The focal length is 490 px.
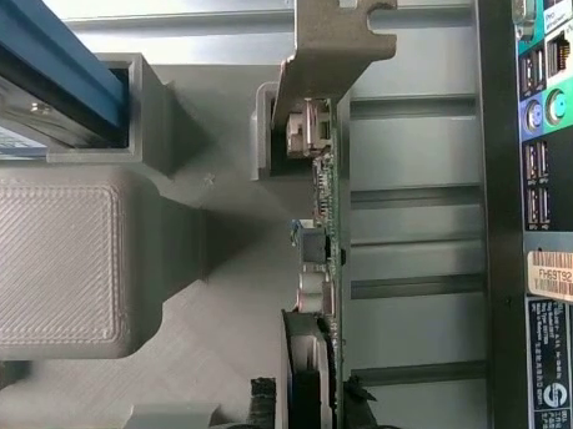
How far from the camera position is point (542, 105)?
0.187 m

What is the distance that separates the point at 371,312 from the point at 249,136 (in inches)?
3.70

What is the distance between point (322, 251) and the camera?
13.8cm

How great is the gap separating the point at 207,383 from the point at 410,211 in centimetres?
11.6

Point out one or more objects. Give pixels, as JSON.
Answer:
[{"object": "gpu", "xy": [318, 227]}]

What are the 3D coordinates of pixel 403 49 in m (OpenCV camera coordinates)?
(0.052, -0.073, 0.222)

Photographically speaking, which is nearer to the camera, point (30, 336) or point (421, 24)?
point (30, 336)

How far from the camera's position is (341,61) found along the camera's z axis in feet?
0.320

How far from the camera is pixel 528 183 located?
0.198 meters

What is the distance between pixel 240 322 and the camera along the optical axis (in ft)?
0.689

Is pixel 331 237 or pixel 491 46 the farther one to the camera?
pixel 491 46

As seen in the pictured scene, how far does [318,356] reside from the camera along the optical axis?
0.134m

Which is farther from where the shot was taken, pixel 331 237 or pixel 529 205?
pixel 529 205

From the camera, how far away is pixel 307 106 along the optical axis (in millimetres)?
135

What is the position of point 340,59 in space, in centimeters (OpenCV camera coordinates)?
(1.0, -3.0, 9.6)

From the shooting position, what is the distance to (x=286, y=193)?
21.3cm

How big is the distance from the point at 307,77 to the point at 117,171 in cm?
5.2

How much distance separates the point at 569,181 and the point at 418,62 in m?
0.085
